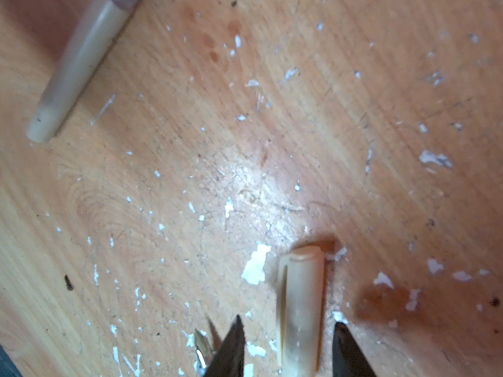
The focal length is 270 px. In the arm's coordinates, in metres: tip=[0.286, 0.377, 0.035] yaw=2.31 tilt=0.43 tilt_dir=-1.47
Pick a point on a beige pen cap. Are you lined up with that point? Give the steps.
Beige pen cap: at (300, 266)
Going straight down, the gripper lands at: (291, 323)
Gap right in the image ≈ 0.004 m
Gap up in the image ≈ 0.022 m
Image right, in the arm's axes = (cos(yaw), sin(yaw)) = (cos(2.31), sin(2.31)) = (-0.674, 0.739)
Image up, in the arm's axes = (-sin(yaw), cos(yaw)) = (-0.739, -0.674)
Move = gap right × image right + gap up × image up = 0.004 × (-0.674, 0.739) + 0.022 × (-0.739, -0.674) = (-0.019, -0.012) m
Target = tip + move = (0.286, 0.377) + (-0.019, -0.012) = (0.267, 0.365) m
Length of the move = √((-0.019)² + (-0.012)²) = 0.022 m
Lined up (within 0.02 m)? 0.022 ≥ 0.02, so no
